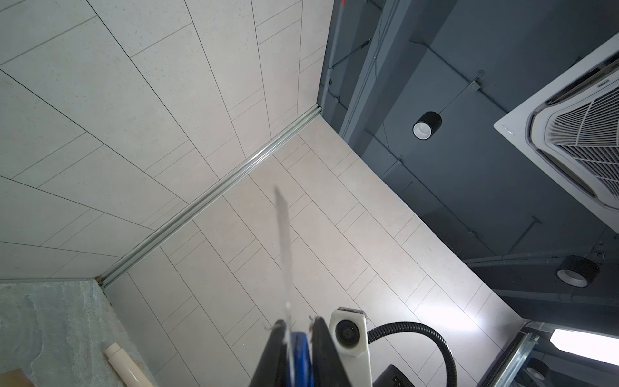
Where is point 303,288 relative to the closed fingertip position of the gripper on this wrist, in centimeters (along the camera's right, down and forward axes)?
(1.4, 20.5, 62.4)

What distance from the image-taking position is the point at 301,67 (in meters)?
0.634

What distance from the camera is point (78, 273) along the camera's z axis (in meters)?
0.611

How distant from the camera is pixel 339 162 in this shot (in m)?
0.827

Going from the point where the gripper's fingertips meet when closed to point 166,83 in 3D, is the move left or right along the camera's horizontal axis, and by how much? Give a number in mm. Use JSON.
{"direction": "left", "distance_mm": 251}

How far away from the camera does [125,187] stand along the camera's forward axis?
1.701 ft

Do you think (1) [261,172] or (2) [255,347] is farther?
(1) [261,172]

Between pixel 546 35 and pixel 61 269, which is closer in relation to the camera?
pixel 61 269

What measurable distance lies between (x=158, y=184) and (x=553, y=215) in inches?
110.96

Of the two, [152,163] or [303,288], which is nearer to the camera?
[152,163]

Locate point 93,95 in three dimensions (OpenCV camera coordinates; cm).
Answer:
(-33.3, -16.8, 34.9)

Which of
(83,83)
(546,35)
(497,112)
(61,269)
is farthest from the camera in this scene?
(497,112)

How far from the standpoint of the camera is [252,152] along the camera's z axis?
2.573 feet

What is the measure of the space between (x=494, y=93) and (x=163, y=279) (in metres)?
2.440

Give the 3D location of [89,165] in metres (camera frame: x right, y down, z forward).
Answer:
(-0.414, -0.076, 0.425)

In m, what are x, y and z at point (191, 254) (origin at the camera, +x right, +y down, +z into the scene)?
(-0.367, 0.155, 0.739)

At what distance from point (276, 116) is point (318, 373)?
0.743m

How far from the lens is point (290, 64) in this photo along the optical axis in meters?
0.590

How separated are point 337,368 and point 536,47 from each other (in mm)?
2264

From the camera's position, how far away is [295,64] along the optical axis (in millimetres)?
607

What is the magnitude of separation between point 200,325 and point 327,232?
1.624 ft

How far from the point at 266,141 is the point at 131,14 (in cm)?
50.1

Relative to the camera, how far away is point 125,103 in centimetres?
38.9

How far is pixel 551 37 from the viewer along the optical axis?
4.374ft

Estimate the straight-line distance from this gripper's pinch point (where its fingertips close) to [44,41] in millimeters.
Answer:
444

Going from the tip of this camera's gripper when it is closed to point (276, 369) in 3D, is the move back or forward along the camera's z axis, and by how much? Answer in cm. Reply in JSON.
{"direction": "back", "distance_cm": 3.0}

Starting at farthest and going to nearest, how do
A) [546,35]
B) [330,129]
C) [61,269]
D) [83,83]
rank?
[546,35]
[330,129]
[61,269]
[83,83]
